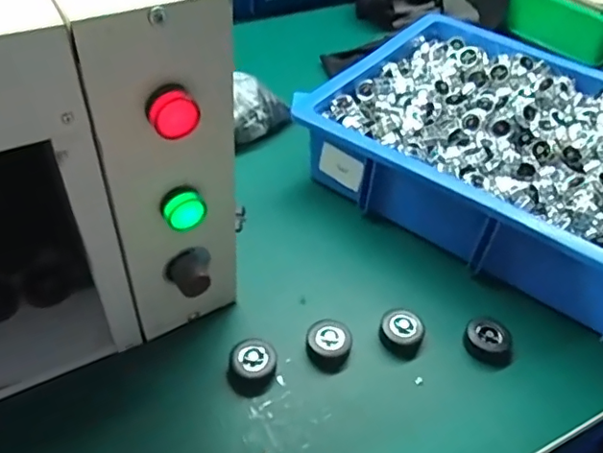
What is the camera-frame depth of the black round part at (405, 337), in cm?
47.9
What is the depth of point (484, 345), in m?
0.467
